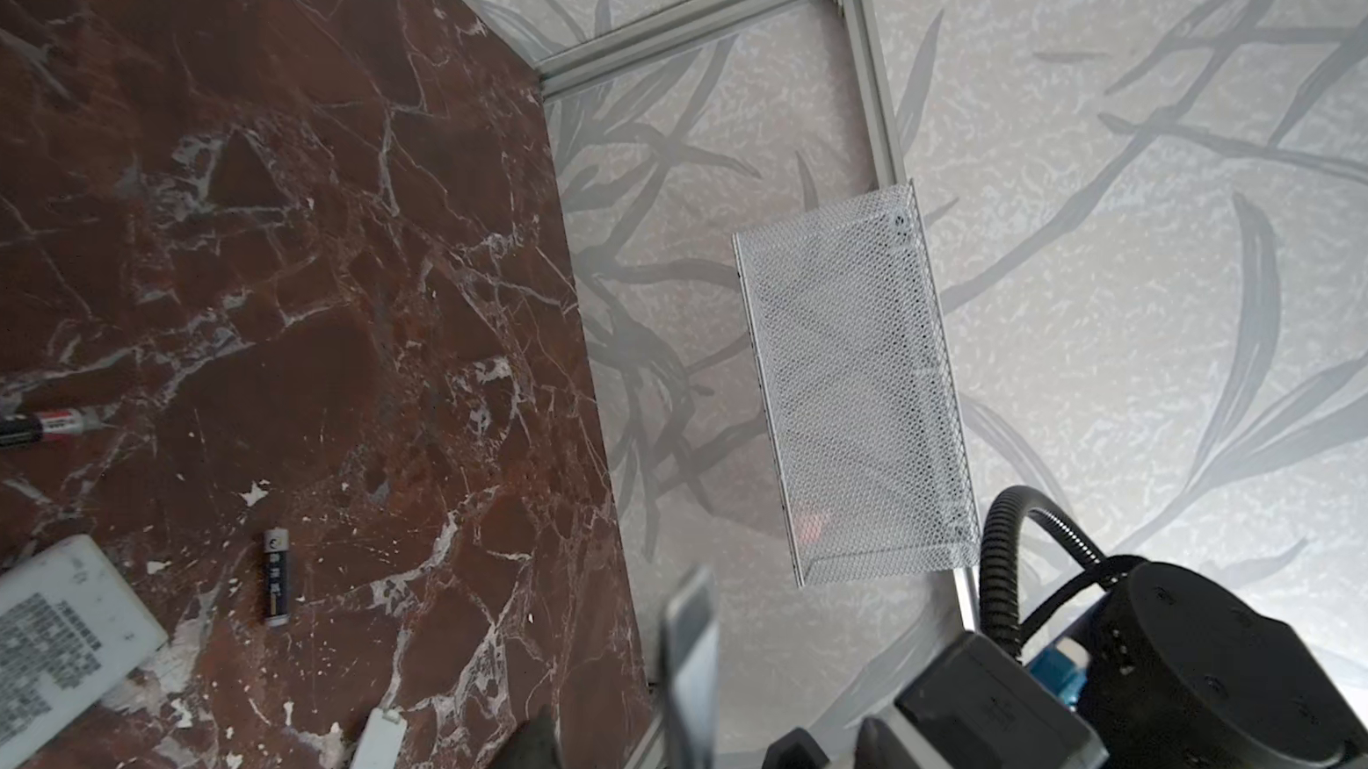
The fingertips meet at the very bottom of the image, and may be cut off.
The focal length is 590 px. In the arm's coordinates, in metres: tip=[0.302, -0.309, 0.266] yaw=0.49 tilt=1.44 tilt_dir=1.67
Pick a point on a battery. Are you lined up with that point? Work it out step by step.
Battery: at (275, 542)
Going straight down, the gripper lands: left of the picture
Gap right in the picture ≈ 0.080 m
Gap up in the picture ≈ 0.120 m
Picture right, in the arm's axes = (cos(yaw), sin(yaw)) = (cos(0.49), sin(0.49)) = (0.882, 0.471)
Picture up, in the arm's axes = (-sin(yaw), cos(yaw)) = (-0.471, 0.882)
Move = gap right * picture right + gap up * picture up = 0.080 * (0.882, 0.471) + 0.120 * (-0.471, 0.882) = (0.014, 0.144) m
New position = tip + move = (0.302, -0.309) + (0.014, 0.144) = (0.316, -0.165) m
Distance to move = sqrt(0.014^2 + 0.144^2) = 0.145 m
Lined up (within 0.02 m)? 0.145 >= 0.02, so no
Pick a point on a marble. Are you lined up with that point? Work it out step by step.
Marble: at (210, 198)
Going straight down, the gripper lands: left of the picture
Gap right in the picture ≈ -0.022 m (as if seen from straight overhead; perspective puts the point's pixel right of the landing spot)
Gap up in the picture ≈ 0.246 m
Picture right, in the arm's axes = (cos(yaw), sin(yaw)) = (cos(0.49), sin(0.49)) = (0.882, 0.471)
Picture up, in the arm's axes = (-sin(yaw), cos(yaw)) = (-0.471, 0.882)
Move = gap right * picture right + gap up * picture up = -0.022 * (0.882, 0.471) + 0.246 * (-0.471, 0.882) = (-0.135, 0.207) m
New position = tip + move = (0.302, -0.309) + (-0.135, 0.207) = (0.167, -0.102) m
Distance to move = sqrt((-0.135)^2 + 0.207^2) = 0.247 m
Lined up (within 0.02 m)? 0.247 >= 0.02, so no
